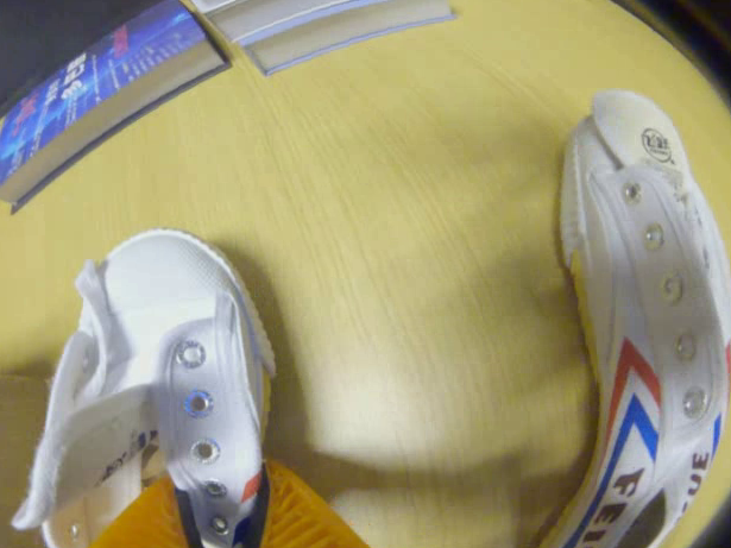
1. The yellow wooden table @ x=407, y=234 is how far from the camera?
194 mm
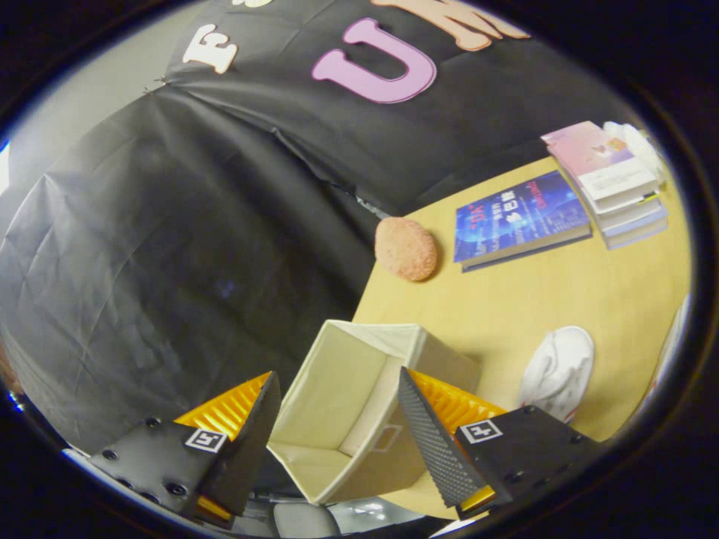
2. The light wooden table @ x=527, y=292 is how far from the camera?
315 mm
